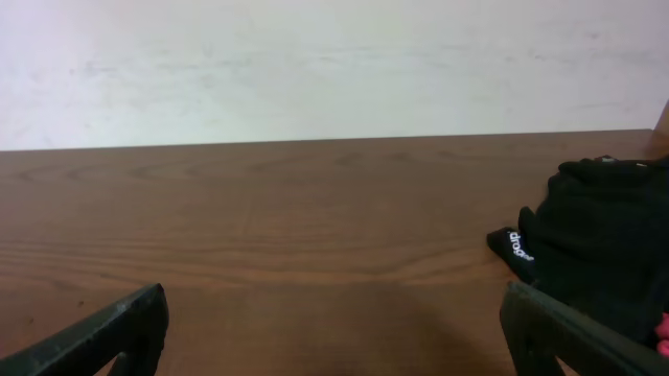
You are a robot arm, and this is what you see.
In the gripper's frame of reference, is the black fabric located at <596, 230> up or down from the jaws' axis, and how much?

down 9 cm

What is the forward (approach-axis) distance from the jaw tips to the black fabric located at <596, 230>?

19 cm

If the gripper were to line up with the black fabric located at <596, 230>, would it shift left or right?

right

